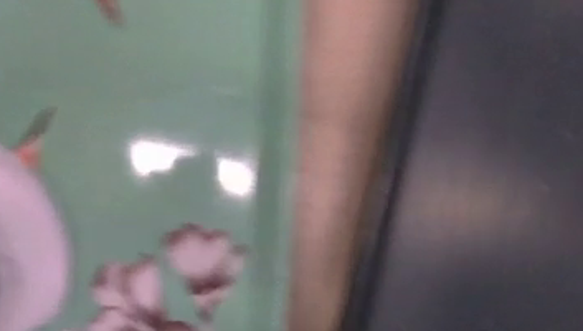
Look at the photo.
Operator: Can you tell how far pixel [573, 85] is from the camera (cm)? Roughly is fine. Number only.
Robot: 28
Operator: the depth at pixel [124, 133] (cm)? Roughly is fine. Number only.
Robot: 26
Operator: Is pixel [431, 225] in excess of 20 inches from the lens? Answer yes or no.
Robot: no
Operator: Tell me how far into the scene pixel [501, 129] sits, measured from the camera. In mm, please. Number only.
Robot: 278
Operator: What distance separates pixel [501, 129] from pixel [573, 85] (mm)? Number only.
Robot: 30
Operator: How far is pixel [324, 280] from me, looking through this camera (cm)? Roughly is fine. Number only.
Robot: 27
